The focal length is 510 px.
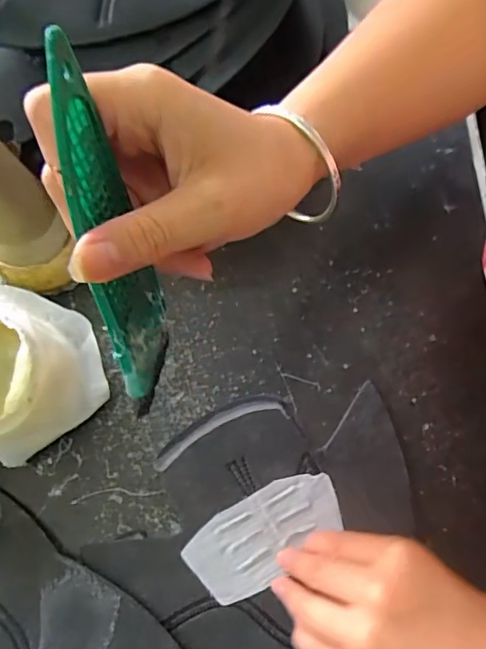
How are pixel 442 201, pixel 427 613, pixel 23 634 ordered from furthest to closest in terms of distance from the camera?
pixel 442 201 → pixel 23 634 → pixel 427 613

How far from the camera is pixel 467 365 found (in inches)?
12.61

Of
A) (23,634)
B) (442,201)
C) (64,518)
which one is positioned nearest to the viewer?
(23,634)

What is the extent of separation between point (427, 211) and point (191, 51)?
18.7cm

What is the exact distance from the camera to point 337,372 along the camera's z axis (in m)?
0.329

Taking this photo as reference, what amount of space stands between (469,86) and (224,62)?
0.482 ft

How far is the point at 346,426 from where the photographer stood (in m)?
0.309

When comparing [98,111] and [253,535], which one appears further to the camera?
[253,535]

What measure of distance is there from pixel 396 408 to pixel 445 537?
84mm

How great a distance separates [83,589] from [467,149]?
400 millimetres

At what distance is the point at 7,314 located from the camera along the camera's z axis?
307mm

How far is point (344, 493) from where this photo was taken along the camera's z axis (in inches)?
11.47

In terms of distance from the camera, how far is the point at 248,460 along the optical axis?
12.05 inches

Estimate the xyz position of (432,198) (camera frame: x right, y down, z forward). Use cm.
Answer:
(14.3, -9.1, 38.3)

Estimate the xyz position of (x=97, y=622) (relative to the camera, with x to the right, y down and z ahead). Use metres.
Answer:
(-0.079, 0.163, 0.264)

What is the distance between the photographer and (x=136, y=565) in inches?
11.20

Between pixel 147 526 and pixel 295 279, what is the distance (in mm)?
190

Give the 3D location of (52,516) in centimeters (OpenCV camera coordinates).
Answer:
(-11.4, 11.9, 30.8)

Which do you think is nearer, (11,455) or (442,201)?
(11,455)

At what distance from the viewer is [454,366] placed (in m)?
0.321

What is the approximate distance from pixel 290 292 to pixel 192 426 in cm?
11.5

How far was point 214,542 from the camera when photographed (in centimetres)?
28.4

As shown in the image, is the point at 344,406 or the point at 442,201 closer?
the point at 344,406
